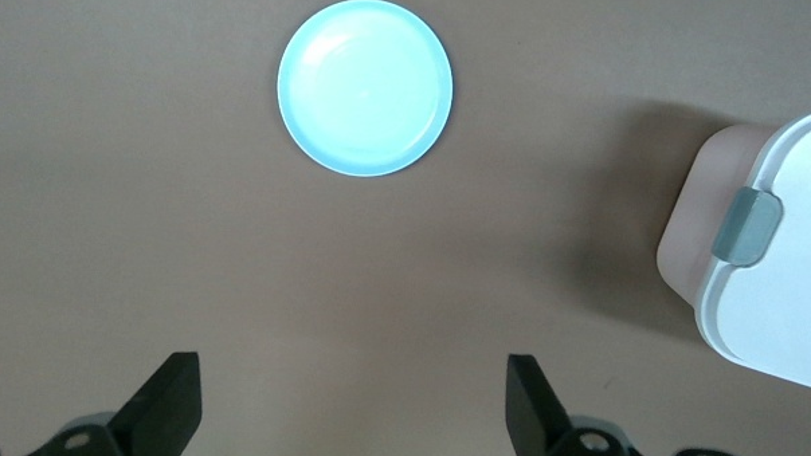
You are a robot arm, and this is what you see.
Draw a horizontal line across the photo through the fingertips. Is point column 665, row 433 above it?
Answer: No.
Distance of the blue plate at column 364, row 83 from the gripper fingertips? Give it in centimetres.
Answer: Around 43.0 centimetres to the blue plate at column 364, row 83.
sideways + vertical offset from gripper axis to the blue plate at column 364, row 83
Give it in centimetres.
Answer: It's 1.3 centimetres left and 13.8 centimetres up in the gripper's frame.
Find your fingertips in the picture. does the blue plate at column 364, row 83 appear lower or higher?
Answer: The blue plate at column 364, row 83 is higher in the picture.
